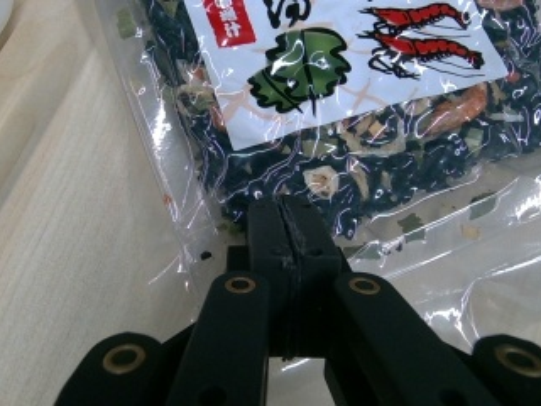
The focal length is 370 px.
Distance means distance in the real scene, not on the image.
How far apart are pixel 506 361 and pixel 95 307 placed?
107 mm

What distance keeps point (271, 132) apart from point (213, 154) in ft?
0.063

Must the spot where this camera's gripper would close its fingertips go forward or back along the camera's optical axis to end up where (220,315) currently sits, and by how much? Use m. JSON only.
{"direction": "back", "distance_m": 0.053}

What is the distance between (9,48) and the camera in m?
0.126

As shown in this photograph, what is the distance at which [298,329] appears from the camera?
8.0 cm

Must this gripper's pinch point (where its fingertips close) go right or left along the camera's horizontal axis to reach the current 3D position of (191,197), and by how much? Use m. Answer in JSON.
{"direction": "left", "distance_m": 0.027}

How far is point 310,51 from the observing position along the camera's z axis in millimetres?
121

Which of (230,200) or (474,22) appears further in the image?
(474,22)

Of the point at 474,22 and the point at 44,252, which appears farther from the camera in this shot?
the point at 474,22

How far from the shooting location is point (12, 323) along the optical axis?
10.9 cm

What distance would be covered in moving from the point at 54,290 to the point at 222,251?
0.058 m

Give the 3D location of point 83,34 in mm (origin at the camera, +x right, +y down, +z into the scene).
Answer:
(-69, -62, 131)

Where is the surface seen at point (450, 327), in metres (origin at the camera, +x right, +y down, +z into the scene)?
(0.059, 0.041, 0.125)

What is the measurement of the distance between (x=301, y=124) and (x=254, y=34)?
34 mm

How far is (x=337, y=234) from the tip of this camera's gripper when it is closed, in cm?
1.9

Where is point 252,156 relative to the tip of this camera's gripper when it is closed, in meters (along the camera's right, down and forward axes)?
(-0.008, -0.022, 0.000)

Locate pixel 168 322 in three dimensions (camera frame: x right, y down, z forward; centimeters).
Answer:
(-3.3, 3.8, 11.4)

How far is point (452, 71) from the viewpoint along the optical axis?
0.128 m

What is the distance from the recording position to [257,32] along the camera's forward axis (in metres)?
0.121

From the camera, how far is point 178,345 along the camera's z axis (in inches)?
2.46

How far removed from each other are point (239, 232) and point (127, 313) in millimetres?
45

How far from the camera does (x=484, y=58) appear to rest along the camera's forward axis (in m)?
0.132

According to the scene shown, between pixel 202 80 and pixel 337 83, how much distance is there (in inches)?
1.72

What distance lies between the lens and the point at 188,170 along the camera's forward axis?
113 millimetres
